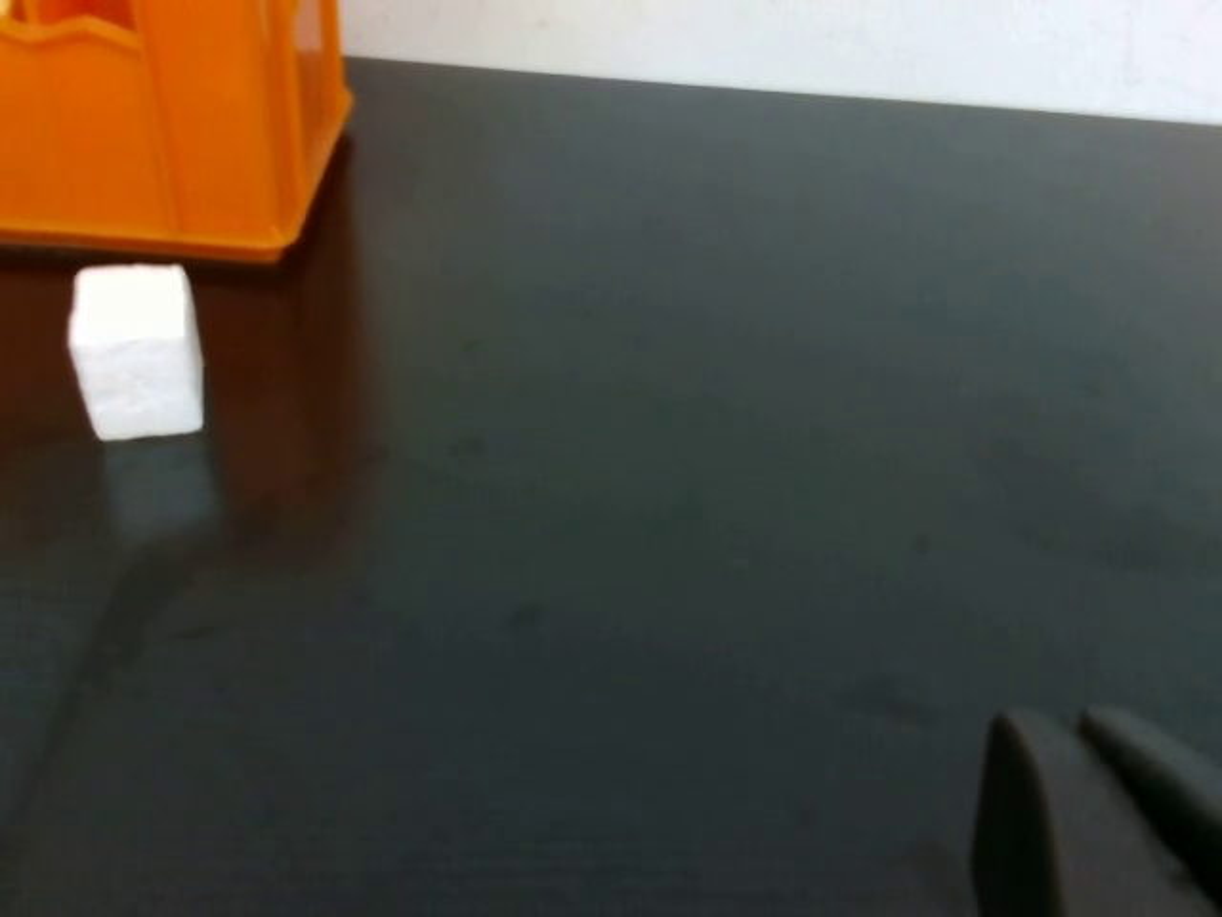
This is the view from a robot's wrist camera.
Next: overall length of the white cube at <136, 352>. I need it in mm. 47
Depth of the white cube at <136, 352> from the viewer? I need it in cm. 30.4
